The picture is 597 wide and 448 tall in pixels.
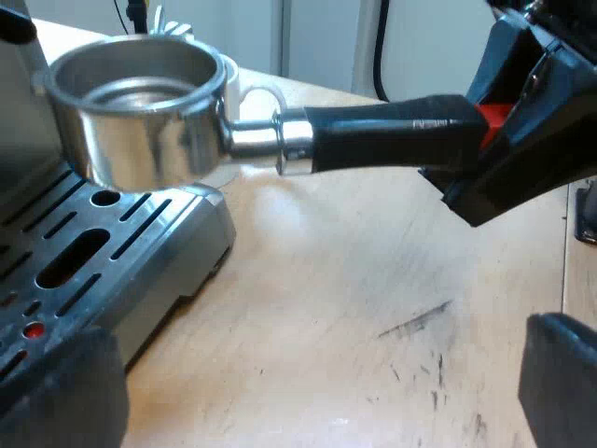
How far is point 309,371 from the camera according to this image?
356 millimetres

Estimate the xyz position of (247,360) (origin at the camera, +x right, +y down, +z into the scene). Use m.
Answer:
(-0.037, 0.078, 0.359)

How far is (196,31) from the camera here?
1318 mm

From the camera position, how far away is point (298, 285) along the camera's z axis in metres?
0.414

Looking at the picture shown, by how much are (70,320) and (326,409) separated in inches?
5.99

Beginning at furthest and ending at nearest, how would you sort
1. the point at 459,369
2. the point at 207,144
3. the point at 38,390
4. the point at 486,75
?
the point at 459,369 → the point at 486,75 → the point at 207,144 → the point at 38,390

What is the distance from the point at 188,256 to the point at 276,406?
11.1cm

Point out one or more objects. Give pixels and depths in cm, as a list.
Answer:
- slotted drip tray [84,252]: 35.4 cm
- table [373,307]: 40.1 cm
- white mug [241,95]: 47.5 cm
- dark handle [391,135]: 22.2 cm
- holder [140,113]: 19.2 cm
- pale wall [317,37]: 129.2 cm

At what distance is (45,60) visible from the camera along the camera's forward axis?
0.389 metres

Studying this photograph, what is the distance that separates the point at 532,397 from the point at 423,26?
128.0cm

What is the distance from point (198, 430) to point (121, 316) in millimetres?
77

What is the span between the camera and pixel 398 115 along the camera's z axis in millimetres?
224

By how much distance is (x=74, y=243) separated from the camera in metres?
0.350

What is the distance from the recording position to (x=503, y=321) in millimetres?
400

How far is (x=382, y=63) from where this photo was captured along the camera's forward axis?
53.70 inches

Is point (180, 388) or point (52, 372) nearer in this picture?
point (52, 372)

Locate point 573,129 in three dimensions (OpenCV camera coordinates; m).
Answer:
(0.102, -0.041, 0.217)

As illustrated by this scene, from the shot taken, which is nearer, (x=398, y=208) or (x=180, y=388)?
(x=180, y=388)
